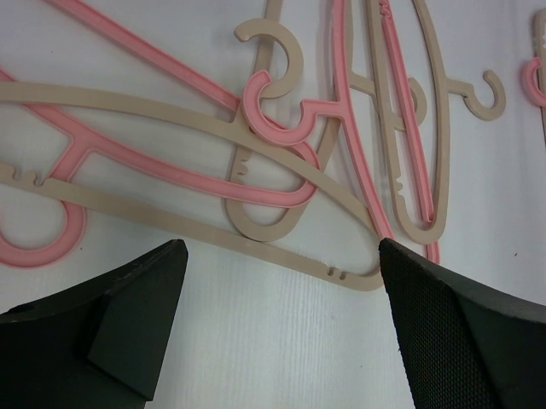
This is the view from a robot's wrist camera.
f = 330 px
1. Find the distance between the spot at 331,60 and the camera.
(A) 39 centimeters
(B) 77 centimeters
(A) 39 centimeters
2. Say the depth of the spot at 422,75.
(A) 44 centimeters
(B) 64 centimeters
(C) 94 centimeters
(A) 44 centimeters
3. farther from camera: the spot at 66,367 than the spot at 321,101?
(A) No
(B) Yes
(A) No
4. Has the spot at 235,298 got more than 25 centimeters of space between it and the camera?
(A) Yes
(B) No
(A) Yes
